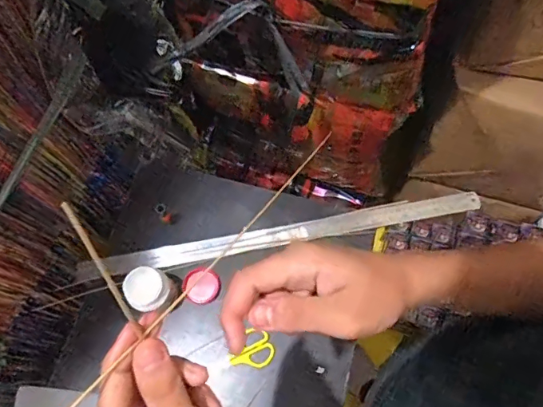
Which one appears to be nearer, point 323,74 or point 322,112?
point 323,74

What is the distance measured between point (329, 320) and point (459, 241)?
1.017 m

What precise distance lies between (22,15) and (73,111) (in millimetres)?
167

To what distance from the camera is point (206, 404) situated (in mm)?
277

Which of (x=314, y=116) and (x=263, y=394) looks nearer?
(x=263, y=394)

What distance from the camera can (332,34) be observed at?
1.927ft

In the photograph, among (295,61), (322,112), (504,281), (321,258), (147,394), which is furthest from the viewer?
(322,112)

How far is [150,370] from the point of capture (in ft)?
0.843

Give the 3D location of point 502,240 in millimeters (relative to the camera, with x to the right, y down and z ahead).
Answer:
(608, 97, 1161)

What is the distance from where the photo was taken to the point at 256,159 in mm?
1116

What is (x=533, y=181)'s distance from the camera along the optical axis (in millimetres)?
1000

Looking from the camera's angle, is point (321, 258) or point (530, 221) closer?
point (321, 258)

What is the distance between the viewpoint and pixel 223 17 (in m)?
0.561

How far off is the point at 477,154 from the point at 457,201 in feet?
1.047

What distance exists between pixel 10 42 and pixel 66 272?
377 millimetres

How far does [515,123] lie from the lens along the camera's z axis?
33.23 inches

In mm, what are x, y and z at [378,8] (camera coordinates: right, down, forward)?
(125, -229, 522)

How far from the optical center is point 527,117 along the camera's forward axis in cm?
82.6

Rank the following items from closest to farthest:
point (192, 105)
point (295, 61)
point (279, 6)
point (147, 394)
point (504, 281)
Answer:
point (147, 394) → point (504, 281) → point (279, 6) → point (295, 61) → point (192, 105)

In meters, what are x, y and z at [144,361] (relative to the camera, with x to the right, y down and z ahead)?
(-0.072, 0.090, 0.258)

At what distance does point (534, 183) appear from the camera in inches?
39.57

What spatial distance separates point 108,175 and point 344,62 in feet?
1.547

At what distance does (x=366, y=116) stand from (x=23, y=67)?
1.682 ft
